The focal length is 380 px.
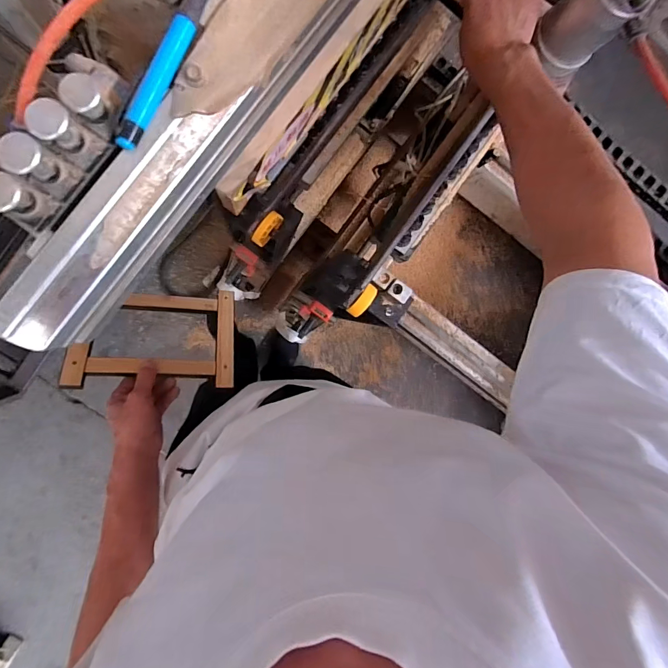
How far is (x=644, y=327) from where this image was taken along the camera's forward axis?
0.873ft

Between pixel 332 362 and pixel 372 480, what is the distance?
1.295 m

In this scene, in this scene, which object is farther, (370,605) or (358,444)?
(358,444)

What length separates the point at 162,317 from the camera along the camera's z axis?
1.420 meters

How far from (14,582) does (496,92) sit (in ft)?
7.265

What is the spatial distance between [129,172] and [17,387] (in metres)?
1.418

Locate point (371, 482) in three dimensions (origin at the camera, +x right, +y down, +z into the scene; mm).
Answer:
(23, 94, 256)

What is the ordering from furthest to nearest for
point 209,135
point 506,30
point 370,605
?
1. point 506,30
2. point 209,135
3. point 370,605

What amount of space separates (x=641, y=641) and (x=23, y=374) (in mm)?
1573

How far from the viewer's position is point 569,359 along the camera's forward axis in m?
0.267

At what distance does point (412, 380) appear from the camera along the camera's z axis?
1.639 meters

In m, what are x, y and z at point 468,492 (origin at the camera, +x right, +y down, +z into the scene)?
(0.074, 0.088, 0.230)

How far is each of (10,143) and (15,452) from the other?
69.98 inches

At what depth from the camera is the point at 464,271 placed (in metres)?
1.641

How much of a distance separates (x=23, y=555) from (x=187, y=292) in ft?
4.052

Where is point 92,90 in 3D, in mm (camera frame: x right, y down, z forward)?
(-120, -121, 171)

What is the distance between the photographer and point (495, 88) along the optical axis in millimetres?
399

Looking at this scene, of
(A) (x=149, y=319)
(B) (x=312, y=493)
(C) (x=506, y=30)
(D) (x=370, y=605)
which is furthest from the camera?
(A) (x=149, y=319)

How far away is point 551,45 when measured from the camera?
439 millimetres

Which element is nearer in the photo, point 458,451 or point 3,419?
point 458,451

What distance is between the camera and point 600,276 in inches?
11.38

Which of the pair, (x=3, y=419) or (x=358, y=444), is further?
(x=3, y=419)

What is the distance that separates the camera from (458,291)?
1.651 meters
